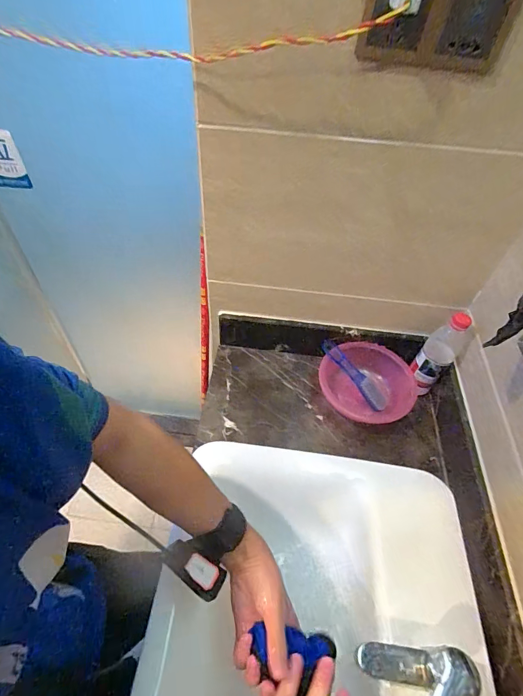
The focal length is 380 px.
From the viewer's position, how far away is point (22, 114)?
0.638 metres

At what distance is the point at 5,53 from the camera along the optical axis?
55.1 cm

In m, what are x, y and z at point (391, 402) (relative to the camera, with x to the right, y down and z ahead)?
(0.267, 0.114, 0.783)

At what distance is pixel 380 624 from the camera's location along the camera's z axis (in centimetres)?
51.0

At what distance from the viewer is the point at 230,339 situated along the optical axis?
0.890 m

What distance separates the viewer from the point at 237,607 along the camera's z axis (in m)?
0.418

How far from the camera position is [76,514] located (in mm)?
1199

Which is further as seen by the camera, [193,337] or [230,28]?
[193,337]

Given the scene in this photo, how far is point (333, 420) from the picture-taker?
0.795 m

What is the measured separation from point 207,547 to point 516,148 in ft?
2.252

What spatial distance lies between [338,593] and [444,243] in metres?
0.611

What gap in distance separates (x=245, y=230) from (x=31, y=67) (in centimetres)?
40.5

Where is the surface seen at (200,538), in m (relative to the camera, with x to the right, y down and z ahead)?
(-0.069, 0.218, 0.424)

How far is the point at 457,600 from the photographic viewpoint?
1.708ft

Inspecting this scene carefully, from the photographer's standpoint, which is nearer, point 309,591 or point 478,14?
point 478,14

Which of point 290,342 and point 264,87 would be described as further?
point 290,342

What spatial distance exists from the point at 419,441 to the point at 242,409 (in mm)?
371

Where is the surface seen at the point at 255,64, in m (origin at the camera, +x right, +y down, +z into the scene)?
(-0.008, -0.354, 0.474)

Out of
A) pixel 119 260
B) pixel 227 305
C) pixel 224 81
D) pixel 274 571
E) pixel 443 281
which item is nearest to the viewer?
pixel 274 571

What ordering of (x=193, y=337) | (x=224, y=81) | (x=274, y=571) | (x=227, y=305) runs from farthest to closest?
(x=193, y=337) → (x=227, y=305) → (x=224, y=81) → (x=274, y=571)

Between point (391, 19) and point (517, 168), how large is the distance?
0.932 ft

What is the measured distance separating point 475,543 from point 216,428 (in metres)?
0.492

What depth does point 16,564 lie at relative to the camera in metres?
0.296
